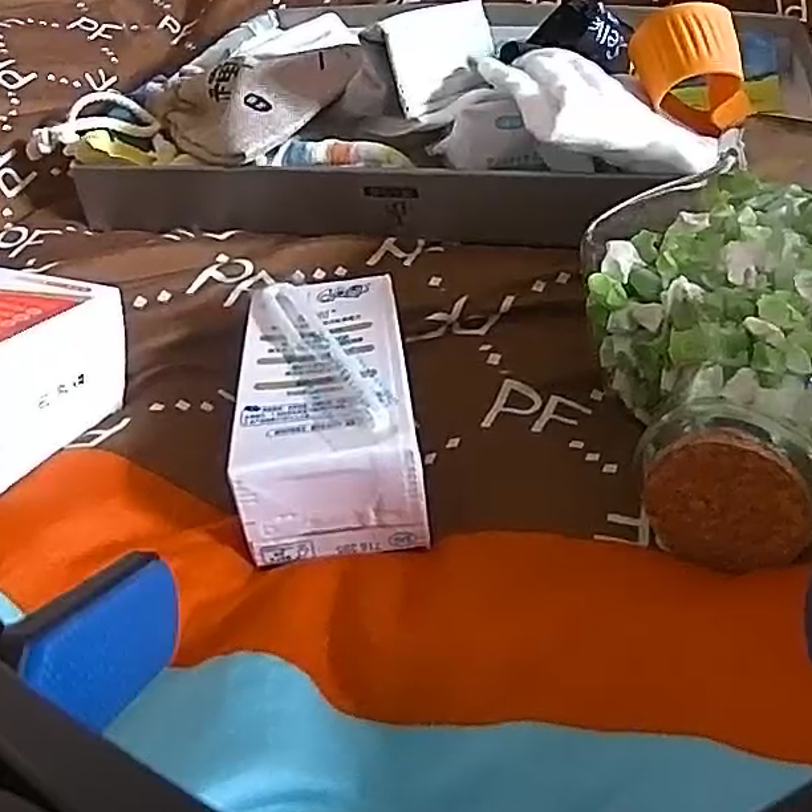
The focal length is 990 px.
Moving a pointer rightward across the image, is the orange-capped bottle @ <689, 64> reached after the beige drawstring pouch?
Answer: Yes
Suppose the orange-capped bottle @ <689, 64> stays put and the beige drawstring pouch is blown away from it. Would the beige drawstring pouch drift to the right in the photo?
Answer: No
